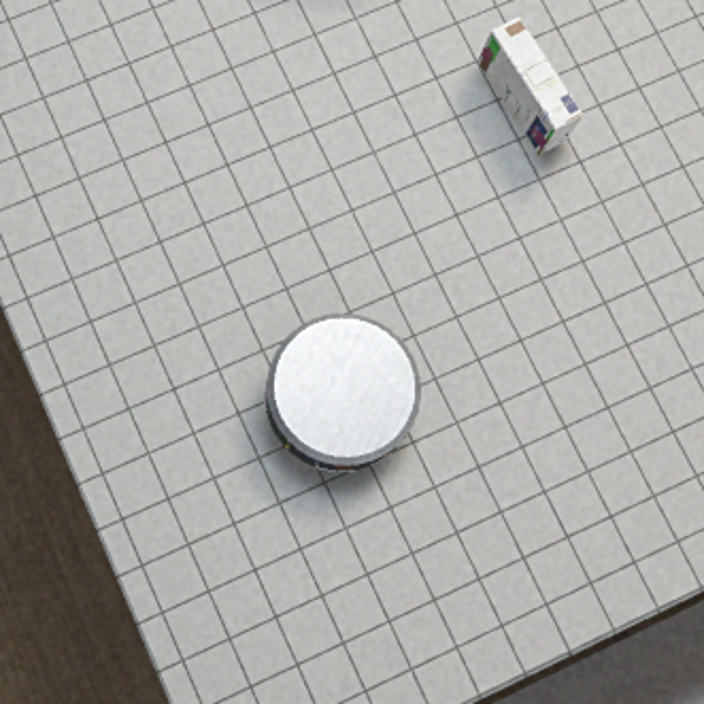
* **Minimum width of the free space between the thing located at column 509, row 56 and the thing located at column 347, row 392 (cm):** 15
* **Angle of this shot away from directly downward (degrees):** 14
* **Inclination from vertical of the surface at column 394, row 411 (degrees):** 90
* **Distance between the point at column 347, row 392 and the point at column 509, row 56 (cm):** 22
